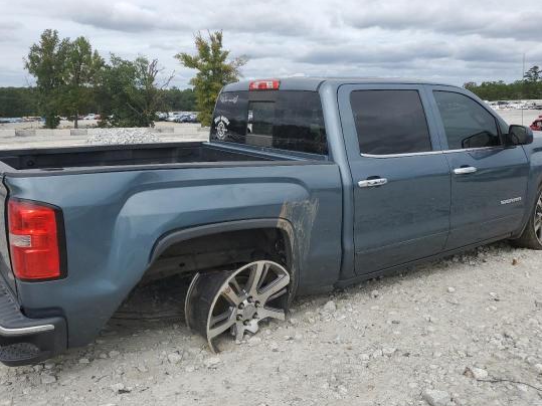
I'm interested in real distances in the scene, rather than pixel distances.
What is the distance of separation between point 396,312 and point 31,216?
8.70 ft

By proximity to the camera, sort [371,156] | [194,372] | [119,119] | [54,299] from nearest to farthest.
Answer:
[54,299] < [194,372] < [371,156] < [119,119]

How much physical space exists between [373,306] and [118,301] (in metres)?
2.05

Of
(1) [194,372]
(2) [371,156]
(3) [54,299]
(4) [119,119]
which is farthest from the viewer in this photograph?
(4) [119,119]

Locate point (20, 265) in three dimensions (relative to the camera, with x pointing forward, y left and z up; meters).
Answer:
(2.61, 1.25, -0.31)

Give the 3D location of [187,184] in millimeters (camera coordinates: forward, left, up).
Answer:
(2968, 473, 105)

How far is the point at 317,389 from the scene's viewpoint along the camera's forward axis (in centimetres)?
294

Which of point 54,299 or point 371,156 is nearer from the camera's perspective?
point 54,299

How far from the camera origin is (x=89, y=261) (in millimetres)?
2716

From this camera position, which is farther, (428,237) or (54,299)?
(428,237)

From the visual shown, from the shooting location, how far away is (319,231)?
354 centimetres

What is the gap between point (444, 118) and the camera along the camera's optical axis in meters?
4.32

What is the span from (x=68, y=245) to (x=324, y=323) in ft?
6.31

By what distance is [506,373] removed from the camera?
3071mm

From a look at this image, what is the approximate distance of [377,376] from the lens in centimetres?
307

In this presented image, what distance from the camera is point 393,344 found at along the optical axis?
345 cm

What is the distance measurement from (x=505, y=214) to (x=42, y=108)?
5179 centimetres

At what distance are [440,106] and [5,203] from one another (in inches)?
130

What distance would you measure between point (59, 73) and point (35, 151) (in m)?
49.7

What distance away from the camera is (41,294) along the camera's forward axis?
2647mm

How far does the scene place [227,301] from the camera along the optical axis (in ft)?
11.5

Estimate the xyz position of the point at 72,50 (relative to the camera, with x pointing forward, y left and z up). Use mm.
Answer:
(48475, 18289, 14064)

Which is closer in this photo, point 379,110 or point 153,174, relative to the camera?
point 153,174
